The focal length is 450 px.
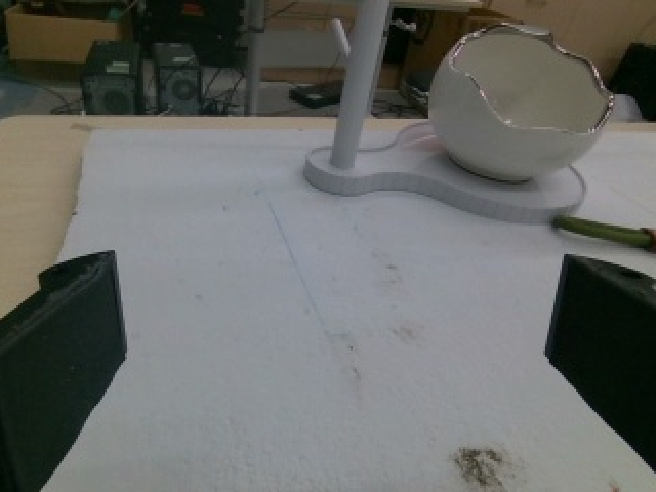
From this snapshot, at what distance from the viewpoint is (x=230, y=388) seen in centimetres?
19.7

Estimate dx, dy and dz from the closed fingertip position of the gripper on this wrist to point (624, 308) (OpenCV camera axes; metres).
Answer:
(0.049, 0.003, -0.036)

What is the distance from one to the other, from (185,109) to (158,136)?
1.331 metres

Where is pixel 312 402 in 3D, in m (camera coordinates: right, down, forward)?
(-0.007, 0.070, 0.199)

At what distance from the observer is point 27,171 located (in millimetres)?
340

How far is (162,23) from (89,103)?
1.299m

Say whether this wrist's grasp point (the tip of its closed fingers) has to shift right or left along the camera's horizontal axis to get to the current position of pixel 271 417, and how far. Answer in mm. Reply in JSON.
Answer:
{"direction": "left", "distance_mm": 25}

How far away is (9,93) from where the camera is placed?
1921 millimetres

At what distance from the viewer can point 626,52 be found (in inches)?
113.94

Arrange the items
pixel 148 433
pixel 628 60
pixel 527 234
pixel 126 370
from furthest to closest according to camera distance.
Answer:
pixel 628 60
pixel 527 234
pixel 126 370
pixel 148 433

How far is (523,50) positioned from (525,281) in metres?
0.212

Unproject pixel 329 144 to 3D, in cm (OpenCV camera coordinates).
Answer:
(0.0, -9.5, 41.8)

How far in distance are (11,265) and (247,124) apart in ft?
0.928

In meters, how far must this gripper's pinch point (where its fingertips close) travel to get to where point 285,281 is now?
0.147

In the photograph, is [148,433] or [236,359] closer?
[148,433]

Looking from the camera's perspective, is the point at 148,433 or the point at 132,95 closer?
the point at 148,433

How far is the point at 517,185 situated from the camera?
0.380 m

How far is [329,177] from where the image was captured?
0.345 m

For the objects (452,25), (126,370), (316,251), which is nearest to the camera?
(126,370)

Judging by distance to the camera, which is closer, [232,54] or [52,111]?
[52,111]

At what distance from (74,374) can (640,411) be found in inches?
3.62

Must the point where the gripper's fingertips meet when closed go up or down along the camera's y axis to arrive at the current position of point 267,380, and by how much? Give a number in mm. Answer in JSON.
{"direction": "down", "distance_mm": 54}

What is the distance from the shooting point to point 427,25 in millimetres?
2350

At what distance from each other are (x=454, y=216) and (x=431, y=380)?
0.534 feet

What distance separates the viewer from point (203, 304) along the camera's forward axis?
0.234 meters

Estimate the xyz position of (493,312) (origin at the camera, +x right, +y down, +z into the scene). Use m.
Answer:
(0.096, 0.039, 0.269)

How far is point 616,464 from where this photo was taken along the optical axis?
0.202 m
